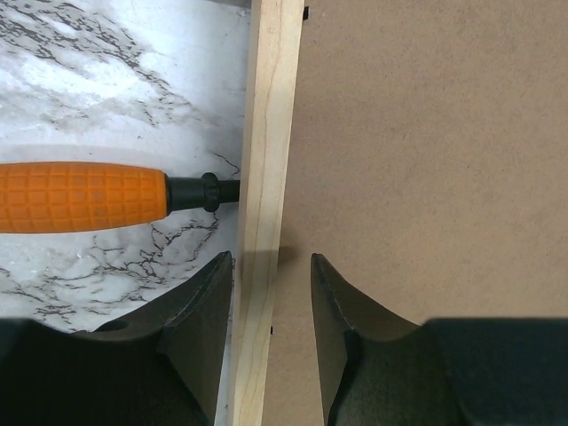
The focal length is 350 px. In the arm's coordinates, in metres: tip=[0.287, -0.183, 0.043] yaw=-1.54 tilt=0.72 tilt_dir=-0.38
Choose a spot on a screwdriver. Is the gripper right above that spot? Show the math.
Screwdriver: at (56, 197)
Going straight down, the gripper lands at: (270, 260)
Error right in the image ≈ -0.078 m
Error up in the image ≈ 0.031 m
Image right, in the arm's axes = (cos(yaw), sin(yaw)) = (cos(-1.54), sin(-1.54)) = (0.031, -1.000)
Image up, in the arm's axes = (-sin(yaw), cos(yaw)) = (1.000, 0.031)
Move = error right × image right + error up × image up = -0.078 × (0.031, -1.000) + 0.031 × (1.000, 0.031) = (0.029, 0.079) m
Goal = tip + move = (0.287, -0.183) + (0.029, 0.079) = (0.316, -0.104) m
Length of the move = √(0.029² + 0.079²) = 0.084 m
Lined up (within 0.02 m)? 0.084 ≥ 0.02, so no
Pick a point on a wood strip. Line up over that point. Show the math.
Wood strip: at (275, 18)
Going straight down, the gripper lands at: (270, 260)
Error right in the image ≈ 0.000 m
Error up in the image ≈ 0.092 m
Image right, in the arm's axes = (cos(yaw), sin(yaw)) = (cos(-1.54), sin(-1.54)) = (0.031, -1.000)
Image up, in the arm's axes = (-sin(yaw), cos(yaw)) = (1.000, 0.031)
Move = error right × image right + error up × image up = 0.000 × (0.031, -1.000) + 0.092 × (1.000, 0.031) = (0.092, 0.003) m
Goal = tip + move = (0.287, -0.183) + (0.092, 0.003) = (0.379, -0.180) m
Length of the move = √(0.092² + 0.003²) = 0.092 m
Already lined up (within 0.02 m)? 0.092 ≥ 0.02, so no
